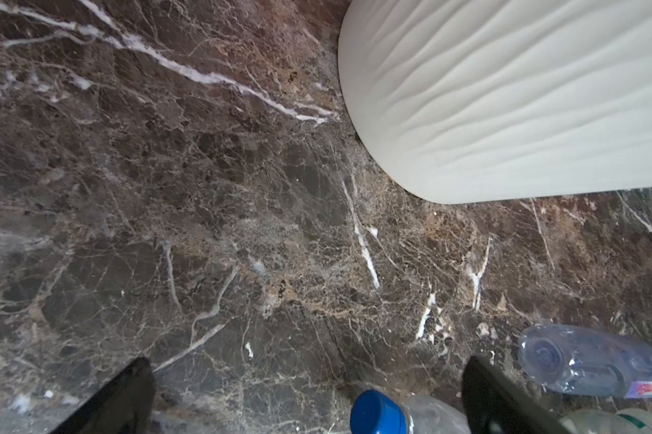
[request] To keep the part of the cream-white ribbed plastic bin near (552, 57) in the shot while discarding one half, left or right, which half goes?
[reply] Left.
[request] If the robot was trying to centre the cream-white ribbed plastic bin near (552, 57), did its aim overshoot to the right?
[reply] No.
